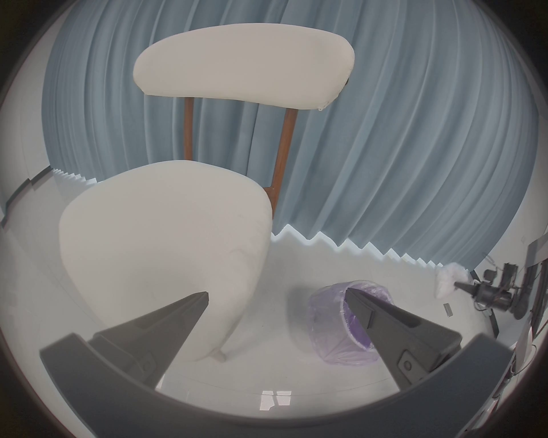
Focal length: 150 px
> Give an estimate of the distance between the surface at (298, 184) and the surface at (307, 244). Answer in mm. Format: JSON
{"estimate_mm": 355}
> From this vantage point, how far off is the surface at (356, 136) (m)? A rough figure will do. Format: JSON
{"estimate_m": 0.48}
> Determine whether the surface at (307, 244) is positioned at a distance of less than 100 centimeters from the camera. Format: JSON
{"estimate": true}
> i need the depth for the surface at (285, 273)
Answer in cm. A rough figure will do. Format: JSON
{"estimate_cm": 66}
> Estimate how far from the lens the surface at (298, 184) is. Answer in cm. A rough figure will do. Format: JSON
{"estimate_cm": 69}
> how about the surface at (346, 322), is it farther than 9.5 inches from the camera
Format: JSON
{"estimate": true}
